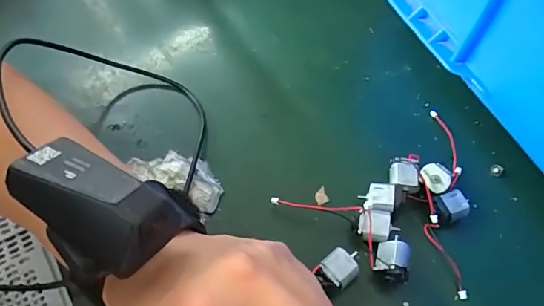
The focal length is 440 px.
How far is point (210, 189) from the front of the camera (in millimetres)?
293

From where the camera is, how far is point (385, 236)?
26.6 cm

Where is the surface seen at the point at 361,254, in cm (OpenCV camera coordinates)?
(5.6, 6.3, 27.3)

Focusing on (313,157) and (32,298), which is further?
(313,157)

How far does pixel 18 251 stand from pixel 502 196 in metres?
0.31

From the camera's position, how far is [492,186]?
29.5cm

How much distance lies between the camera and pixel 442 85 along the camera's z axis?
333 millimetres

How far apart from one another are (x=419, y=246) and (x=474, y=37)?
14.7cm

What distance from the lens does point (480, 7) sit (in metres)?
0.28

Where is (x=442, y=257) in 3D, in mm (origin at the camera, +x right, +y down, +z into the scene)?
(107, 65, 273)

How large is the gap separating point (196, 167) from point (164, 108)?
0.193ft

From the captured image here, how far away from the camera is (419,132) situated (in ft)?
1.05

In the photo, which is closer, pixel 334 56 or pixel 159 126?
pixel 159 126

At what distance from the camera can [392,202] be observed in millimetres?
276

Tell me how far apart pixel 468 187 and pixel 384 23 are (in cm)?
15.2

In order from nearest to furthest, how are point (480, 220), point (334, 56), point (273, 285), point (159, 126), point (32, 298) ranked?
point (273, 285) → point (32, 298) → point (480, 220) → point (159, 126) → point (334, 56)

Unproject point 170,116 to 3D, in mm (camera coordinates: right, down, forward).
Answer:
(-75, -27, 326)

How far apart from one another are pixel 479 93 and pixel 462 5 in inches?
2.48

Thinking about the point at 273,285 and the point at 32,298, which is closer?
the point at 273,285

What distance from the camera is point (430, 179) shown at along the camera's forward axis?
0.912 feet

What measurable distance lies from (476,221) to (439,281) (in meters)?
0.05

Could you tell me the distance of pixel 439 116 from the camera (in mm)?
322

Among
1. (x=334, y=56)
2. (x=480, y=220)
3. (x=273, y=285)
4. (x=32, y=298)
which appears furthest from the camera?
(x=334, y=56)
